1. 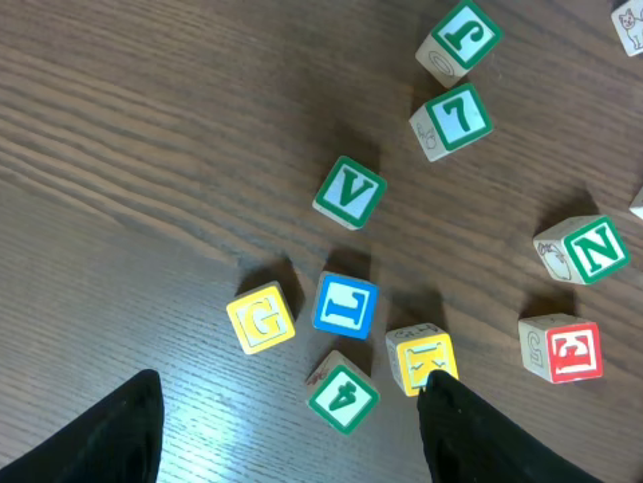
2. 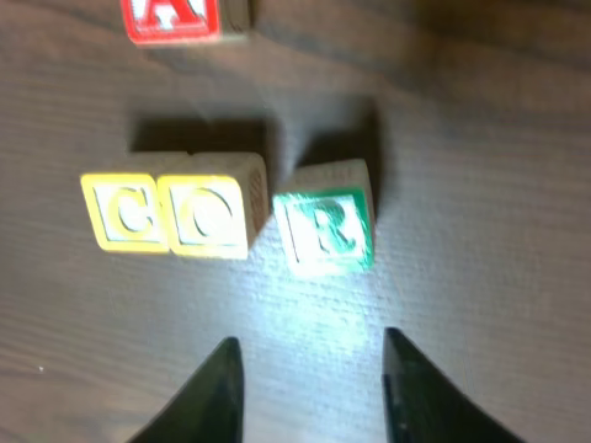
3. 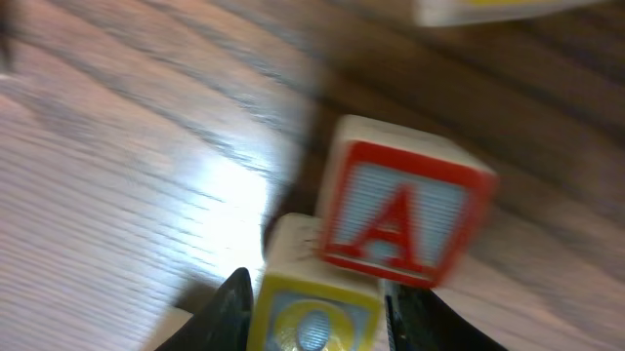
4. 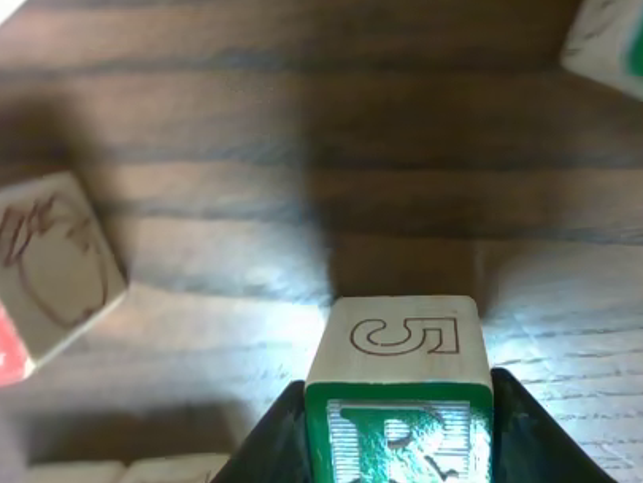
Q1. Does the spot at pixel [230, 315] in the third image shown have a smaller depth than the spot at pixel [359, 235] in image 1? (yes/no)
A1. Yes

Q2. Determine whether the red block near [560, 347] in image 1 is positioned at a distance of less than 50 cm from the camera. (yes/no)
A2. Yes

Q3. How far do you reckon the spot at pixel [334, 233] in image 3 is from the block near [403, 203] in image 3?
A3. 1.6 cm

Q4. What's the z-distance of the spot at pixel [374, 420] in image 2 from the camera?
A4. 20.2 cm

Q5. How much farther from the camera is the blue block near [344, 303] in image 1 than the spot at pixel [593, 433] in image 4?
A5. 12.8 cm

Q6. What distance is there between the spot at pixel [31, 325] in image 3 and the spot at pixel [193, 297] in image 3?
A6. 7.5 cm

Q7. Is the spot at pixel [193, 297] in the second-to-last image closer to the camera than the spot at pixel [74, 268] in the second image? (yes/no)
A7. Yes

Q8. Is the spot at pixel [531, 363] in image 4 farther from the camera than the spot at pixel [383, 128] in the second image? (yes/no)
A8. No

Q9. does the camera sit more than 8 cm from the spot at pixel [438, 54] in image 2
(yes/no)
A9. Yes

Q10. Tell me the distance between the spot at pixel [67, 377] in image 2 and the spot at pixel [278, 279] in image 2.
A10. 15.5 cm

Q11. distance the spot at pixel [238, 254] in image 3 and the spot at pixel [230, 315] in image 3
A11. 3.5 cm

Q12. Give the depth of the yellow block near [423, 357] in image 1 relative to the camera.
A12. 24.2 cm

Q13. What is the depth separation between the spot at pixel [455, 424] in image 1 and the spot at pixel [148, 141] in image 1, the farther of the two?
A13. 18.3 cm

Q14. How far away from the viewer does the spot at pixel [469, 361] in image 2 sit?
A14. 17.6 cm

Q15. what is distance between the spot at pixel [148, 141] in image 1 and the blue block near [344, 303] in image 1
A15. 15.4 cm

